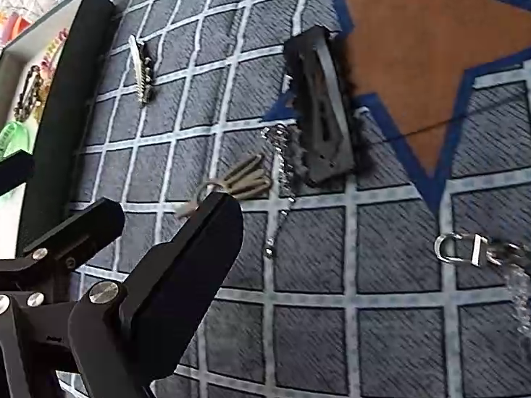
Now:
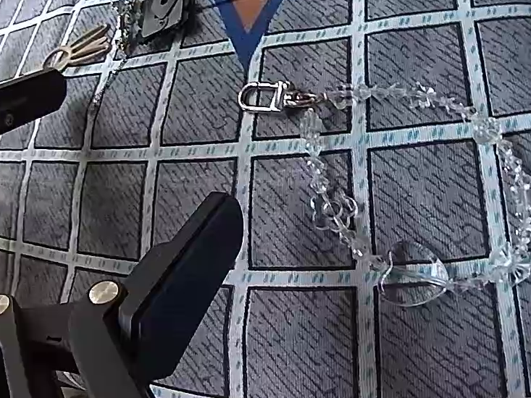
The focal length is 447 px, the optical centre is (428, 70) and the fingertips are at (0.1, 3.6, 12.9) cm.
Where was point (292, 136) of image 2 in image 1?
[495, 285]
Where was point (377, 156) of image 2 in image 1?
out of view
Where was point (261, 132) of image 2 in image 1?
[464, 283]
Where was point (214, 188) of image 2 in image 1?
[422, 334]
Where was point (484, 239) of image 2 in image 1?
out of view
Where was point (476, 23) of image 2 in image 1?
out of view
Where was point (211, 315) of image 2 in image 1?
out of view
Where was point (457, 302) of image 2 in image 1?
out of view
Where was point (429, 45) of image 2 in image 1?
out of view
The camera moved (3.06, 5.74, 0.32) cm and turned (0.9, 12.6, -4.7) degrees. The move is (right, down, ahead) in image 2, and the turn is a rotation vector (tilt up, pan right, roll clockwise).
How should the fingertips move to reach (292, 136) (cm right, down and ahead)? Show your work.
Same point in image 1: (495, 285)
Lens distortion: too large to triangulate
Estimated depth ≈ 14.1 cm
Right of the camera ≈ -4.5 cm
Down from the camera ≈ 2.2 cm
From the fingertips = (right, down, depth) - fingertips = (-4.5, 2.2, 14.1) - (0.1, 3.6, 12.9) = (-4.6, -1.4, 1.2) cm
Between the fingers? no
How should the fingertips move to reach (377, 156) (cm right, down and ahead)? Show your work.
Same point in image 1: out of view, so can't triangulate
Estimated depth ≈ 13.6 cm
Right of the camera = (x - centre x) * depth / focal length = (377 - 428) * 13.6 / 447 = -1.6 cm
Down from the camera = (y - centre y) * depth / focal length = (156 - 70) * 13.6 / 447 = 2.6 cm
From the fingertips = (right, down, depth) - fingertips = (-1.6, 2.6, 13.6) - (0.1, 3.6, 12.9) = (-1.7, -1.0, 0.7) cm
Between the fingers? maybe
